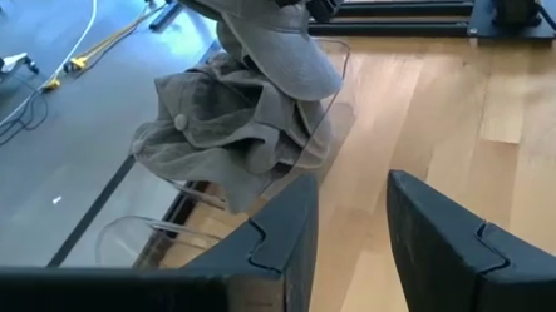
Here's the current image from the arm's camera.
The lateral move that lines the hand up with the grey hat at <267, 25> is 0.056 m left.
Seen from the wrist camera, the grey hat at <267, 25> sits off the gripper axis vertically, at 0.007 m up.
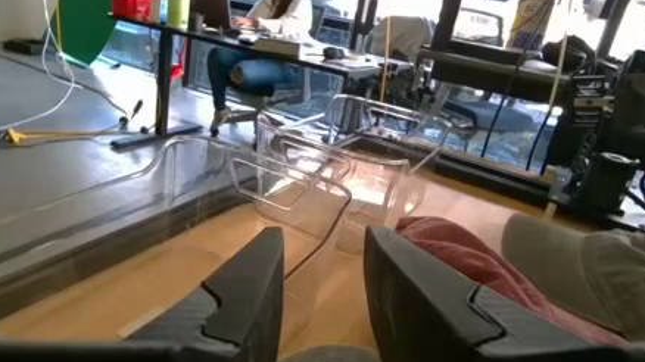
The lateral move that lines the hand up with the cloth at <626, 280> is 0.278 m right.
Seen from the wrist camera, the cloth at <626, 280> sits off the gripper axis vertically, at 0.169 m down.
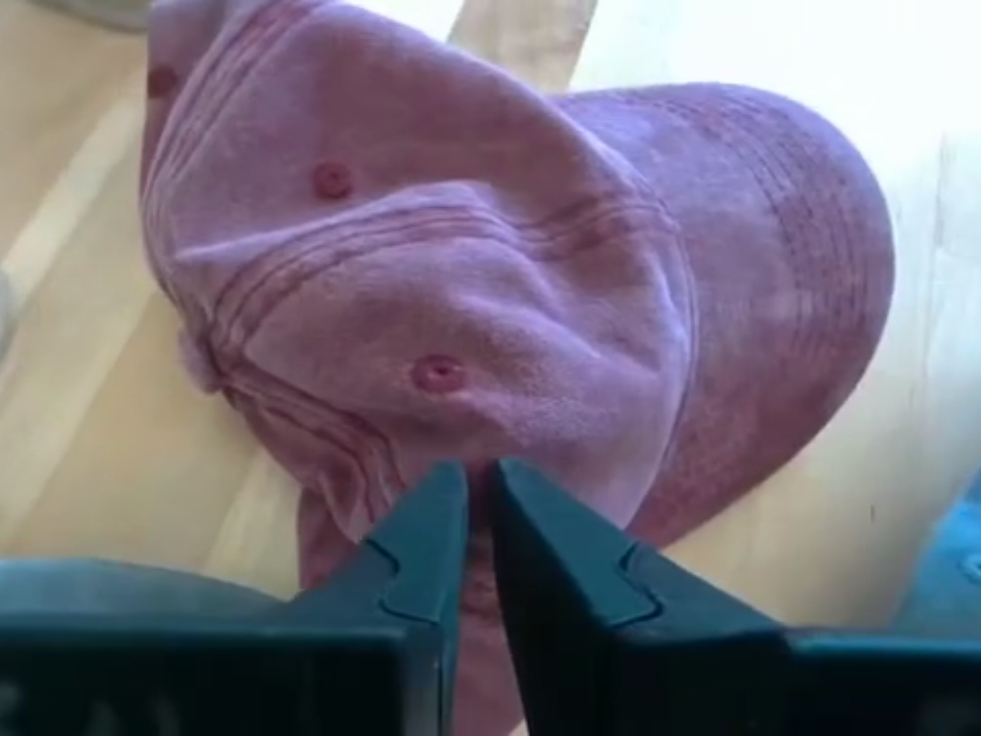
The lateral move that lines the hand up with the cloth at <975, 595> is 0.113 m right.
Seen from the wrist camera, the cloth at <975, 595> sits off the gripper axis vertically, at 0.037 m down.
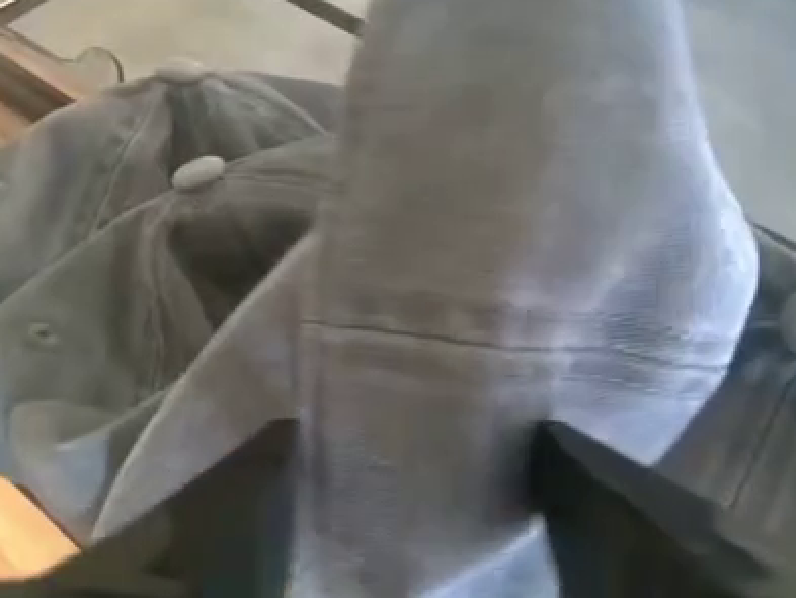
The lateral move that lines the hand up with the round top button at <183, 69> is 0.073 m left.
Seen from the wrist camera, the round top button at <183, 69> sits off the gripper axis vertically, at 0.066 m up.
